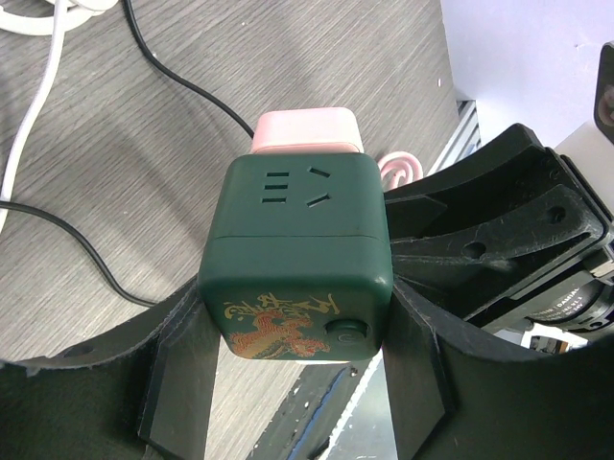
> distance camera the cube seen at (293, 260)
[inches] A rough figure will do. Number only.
4
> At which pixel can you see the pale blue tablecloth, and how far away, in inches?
pale blue tablecloth not found
